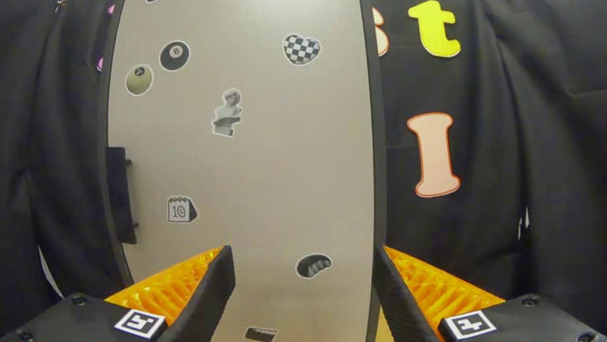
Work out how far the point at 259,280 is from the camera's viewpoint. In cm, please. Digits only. 38
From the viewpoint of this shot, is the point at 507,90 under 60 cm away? No
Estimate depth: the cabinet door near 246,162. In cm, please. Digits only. 35
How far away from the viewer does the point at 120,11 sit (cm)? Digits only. 30
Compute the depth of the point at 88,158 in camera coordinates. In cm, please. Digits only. 87
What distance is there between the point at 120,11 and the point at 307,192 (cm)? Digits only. 42
